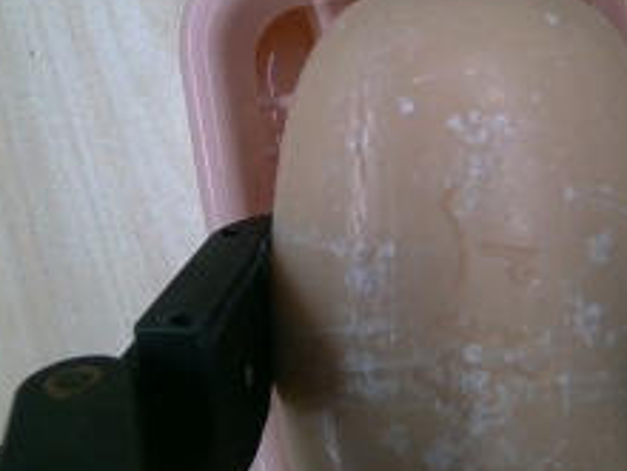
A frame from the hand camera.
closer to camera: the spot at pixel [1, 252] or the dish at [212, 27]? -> The dish at [212, 27].
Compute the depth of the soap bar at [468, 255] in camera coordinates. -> Roughly 6.8 cm.
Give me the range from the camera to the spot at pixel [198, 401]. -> Roughly 6.7 cm.
